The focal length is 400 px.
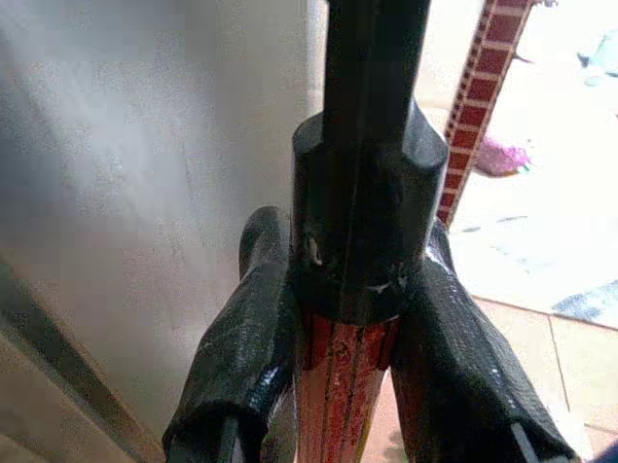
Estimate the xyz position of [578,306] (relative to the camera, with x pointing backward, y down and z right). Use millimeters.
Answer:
(-999, 191, 683)

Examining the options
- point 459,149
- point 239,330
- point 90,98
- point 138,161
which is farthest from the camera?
point 459,149

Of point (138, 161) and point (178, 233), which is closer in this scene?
point (138, 161)

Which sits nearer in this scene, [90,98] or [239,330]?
[239,330]

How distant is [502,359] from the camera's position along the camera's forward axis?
0.059m

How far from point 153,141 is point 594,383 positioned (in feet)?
3.324

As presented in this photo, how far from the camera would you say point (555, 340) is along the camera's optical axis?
92.8cm

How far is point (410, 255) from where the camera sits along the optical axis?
64mm

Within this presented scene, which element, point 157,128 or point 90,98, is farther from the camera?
point 157,128

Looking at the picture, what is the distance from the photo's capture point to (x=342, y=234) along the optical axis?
2.38 inches

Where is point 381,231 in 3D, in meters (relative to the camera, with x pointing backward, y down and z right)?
(-0.059, 0.000, 0.011)

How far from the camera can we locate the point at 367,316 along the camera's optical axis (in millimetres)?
69

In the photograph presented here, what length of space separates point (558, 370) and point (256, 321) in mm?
1031

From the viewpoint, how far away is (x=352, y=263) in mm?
62

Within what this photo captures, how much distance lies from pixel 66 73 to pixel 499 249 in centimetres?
116.8

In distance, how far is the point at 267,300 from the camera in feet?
0.224

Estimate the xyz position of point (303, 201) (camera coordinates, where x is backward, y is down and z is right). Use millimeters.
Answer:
(-62, -5, -1)

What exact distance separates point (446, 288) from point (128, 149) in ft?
0.745

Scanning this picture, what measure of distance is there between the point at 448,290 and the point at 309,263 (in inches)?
0.95

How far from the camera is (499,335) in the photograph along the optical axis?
2.53 inches

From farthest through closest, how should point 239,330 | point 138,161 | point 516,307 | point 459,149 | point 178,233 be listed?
point 516,307, point 459,149, point 178,233, point 138,161, point 239,330

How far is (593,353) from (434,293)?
1.087m

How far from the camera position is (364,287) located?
65 millimetres
